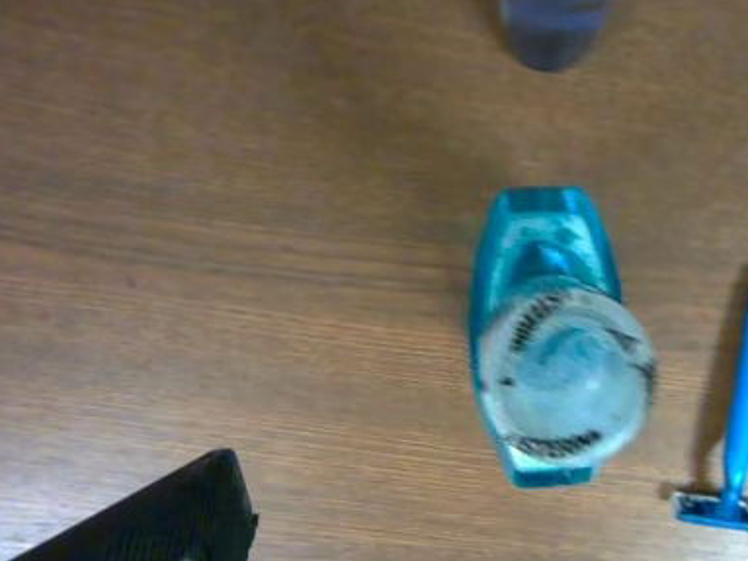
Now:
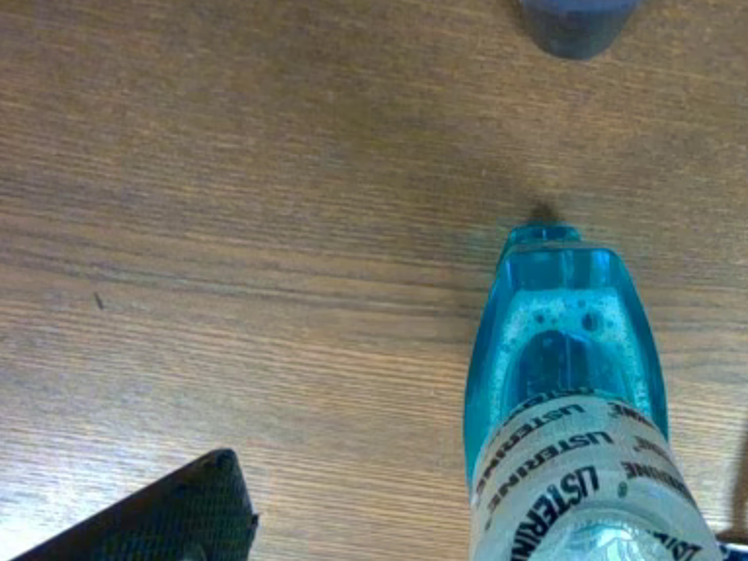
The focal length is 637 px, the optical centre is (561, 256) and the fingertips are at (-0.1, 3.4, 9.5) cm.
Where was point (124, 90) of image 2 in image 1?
[162, 99]
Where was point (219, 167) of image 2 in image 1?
[243, 163]
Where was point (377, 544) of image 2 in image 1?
[378, 500]
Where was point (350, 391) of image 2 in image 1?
[355, 360]
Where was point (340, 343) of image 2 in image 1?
[347, 317]
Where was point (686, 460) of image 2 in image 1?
[655, 422]
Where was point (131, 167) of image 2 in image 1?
[166, 164]
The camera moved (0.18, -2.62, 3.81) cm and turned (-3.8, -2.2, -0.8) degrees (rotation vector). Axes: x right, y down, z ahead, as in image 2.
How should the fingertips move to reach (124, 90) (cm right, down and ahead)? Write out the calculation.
In image 1: (162, 99)
Lens distortion: small
Corrected for the turn = (162, 99) rotated by (3.8, 2.2, 0.8) degrees = (191, 52)
Parallax in x = 191 - 124 = 67 px
Pixels from centre = 191 - 561 = -370 px
Depth = (focal length * move right - pixels from centre * move ahead) / parallax = (637 * 0.18 - (-370) * 3.81) / 67 = (114.66 - (-1409.7)) / 67 = 1524.36 / 67 = 22.8 cm
Right of the camera: about -15.9 cm
Down from the camera: about -6.0 cm
Offset = (right, down, depth) - fingertips = (-15.9, -6.0, 22.8) - (-0.1, 3.4, 9.5) = (-15.8, -9.4, 13.3) cm
Is that point where the fingertips would close? no
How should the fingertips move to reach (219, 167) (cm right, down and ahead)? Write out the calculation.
In image 1: (243, 163)
Lens distortion: small
Corrected for the turn = (243, 163) rotated by (3.8, 2.2, 0.8) degrees = (271, 117)
Parallax in x = 271 - 219 = 52 px
Pixels from centre = 271 - 561 = -290 px
Depth = (focal length * move right - pixels from centre * move ahead) / parallax = (637 * 0.18 - (-290) * 3.81) / 52 = (114.66 - (-1104.9)) / 52 = 1219.56 / 52 = 23.5 cm
Right of the camera = (x - centre x) * depth / focal length = (219 - 561) * 23.5 / 637 = -12.6 cm
Down from the camera = (y - centre y) * depth / focal length = (167 - 256) * 23.5 / 637 = -3.3 cm
Offset = (right, down, depth) - fingertips = (-12.6, -3.3, 23.5) - (-0.1, 3.4, 9.5) = (-12.5, -6.7, 14.0) cm
Is that point where the fingertips would close? no
